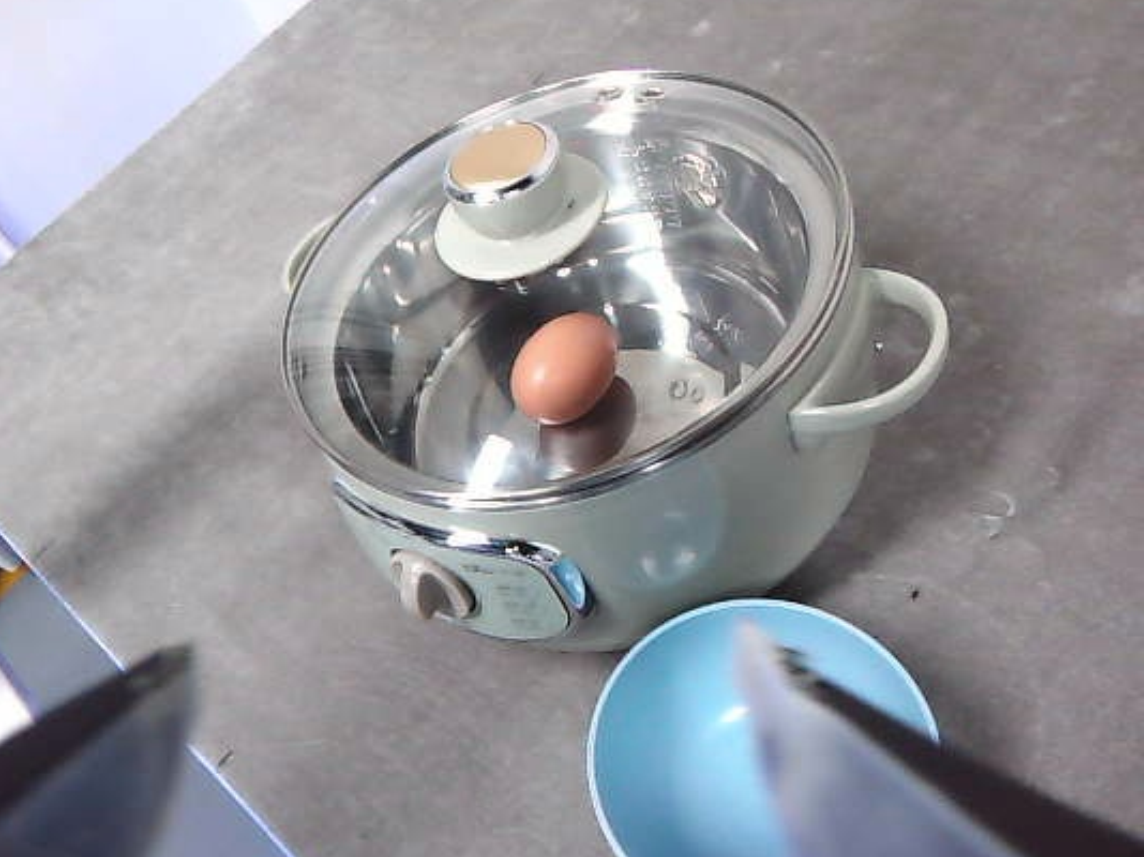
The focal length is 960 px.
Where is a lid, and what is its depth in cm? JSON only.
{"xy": [695, 226], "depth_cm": 44.9}
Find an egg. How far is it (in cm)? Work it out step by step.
Position in the image: (566, 363)
Endpoints: (563, 316), (563, 423)
Size in the image = 423 − 316 = 107 px
Real size ≈ 5.0 cm
Distance from the camera = focal length × real size ÷ size in the image = 960 × 5.0 ÷ 107 = 44.9 cm
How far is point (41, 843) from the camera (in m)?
0.091
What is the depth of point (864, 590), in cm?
42.0
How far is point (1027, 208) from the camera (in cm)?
50.3
